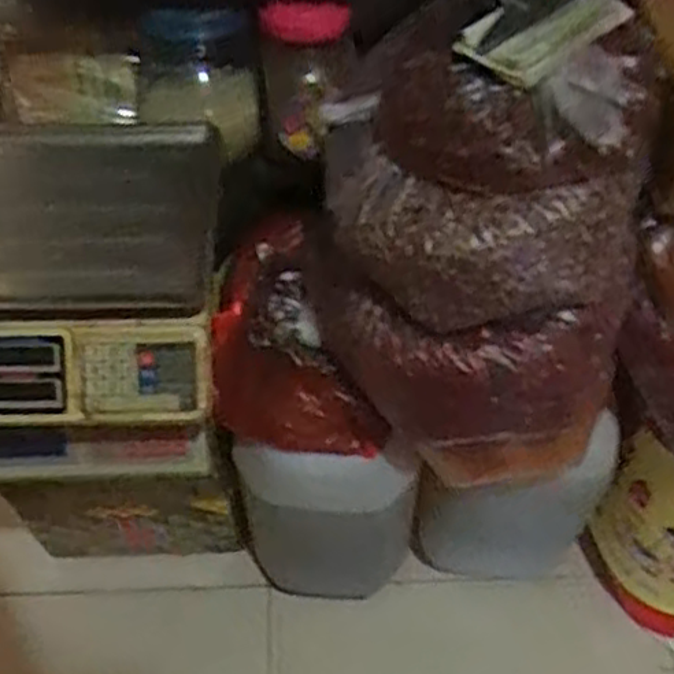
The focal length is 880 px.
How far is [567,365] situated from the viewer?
2.800 feet

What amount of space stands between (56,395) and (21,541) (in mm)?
563

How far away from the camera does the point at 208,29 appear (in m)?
1.172

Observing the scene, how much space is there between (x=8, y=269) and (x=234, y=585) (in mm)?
678

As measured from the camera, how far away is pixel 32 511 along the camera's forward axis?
1241 mm

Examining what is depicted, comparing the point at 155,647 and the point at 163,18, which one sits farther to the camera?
the point at 155,647

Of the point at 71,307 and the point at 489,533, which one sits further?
the point at 489,533

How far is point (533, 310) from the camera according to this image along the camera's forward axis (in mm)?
806

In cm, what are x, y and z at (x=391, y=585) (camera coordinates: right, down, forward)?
(8.4, 38.4, 134.8)

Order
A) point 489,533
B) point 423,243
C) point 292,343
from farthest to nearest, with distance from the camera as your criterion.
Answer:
1. point 489,533
2. point 292,343
3. point 423,243

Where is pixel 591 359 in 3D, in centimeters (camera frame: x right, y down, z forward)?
(25.0, 2.2, 86.6)

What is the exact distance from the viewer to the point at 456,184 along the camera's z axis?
83.2 centimetres

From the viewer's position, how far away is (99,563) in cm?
133.7

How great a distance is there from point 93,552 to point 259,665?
12.16 inches

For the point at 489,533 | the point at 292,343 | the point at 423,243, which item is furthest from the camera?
the point at 489,533

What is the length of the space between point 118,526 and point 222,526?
15.0 cm

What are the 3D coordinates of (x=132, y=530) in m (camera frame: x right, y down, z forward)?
(-0.299, 0.283, 1.275)

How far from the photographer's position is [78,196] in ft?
3.057

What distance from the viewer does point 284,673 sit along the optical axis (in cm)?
134.7

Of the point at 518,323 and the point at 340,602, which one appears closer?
the point at 518,323

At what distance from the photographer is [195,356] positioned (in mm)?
875

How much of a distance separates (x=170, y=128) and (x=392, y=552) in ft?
2.288

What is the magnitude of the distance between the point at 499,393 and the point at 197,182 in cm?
41.8
